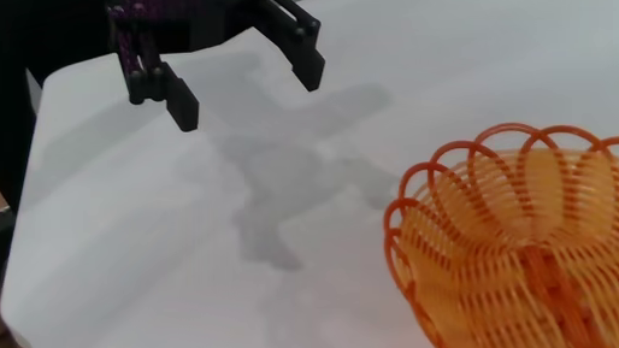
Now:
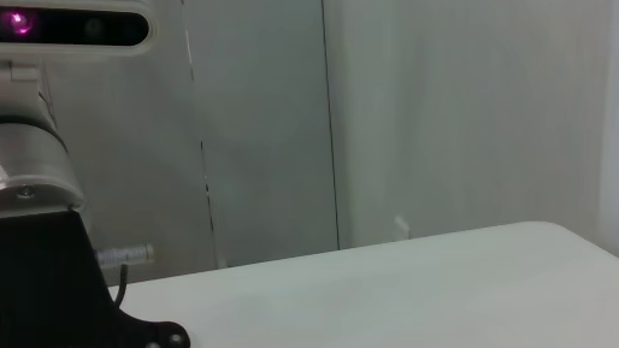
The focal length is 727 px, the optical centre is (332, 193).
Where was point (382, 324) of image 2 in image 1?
[427, 22]
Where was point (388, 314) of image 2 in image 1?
[432, 15]
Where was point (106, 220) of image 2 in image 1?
hidden
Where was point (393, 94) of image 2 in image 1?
out of view
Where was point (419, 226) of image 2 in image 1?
out of view
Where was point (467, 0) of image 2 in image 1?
out of view
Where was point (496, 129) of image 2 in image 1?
out of view
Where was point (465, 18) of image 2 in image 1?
out of view
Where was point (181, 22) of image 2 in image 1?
out of view
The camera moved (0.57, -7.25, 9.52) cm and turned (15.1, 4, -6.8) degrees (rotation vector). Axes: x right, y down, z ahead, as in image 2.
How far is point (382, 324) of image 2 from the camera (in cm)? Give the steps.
Match in image 1: (427, 22)
Lens distortion: small
With the camera's turn undone = (427, 22) rotated by (-15.1, -4, 6.8) degrees = (382, 226)
Disparity in y = 226 - 324 = -98 px
Pixels from centre = 226 - 193 = 33 px
Depth = (focal length · move down - pixels from centre · move ahead) / disparity = (727 · (-7.25) - 33 · 9.52) / (-98) = (-5270.75 - 314.16) / (-98) = -5584.91 / (-98) = 57.0 cm
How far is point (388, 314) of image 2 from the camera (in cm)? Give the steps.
Match in image 1: (432, 15)
Lens distortion: small
With the camera's turn undone = (432, 15) rotated by (-15.1, -4, 6.8) degrees = (387, 220)
Disparity in y = 220 - 314 = -94 px
Pixels from centre = 220 - 193 = 27 px
Depth = (focal length · move down - pixels from centre · move ahead) / disparity = (727 · (-7.25) - 27 · 9.52) / (-94) = (-5270.75 - 257.04) / (-94) = -5527.79 / (-94) = 58.8 cm
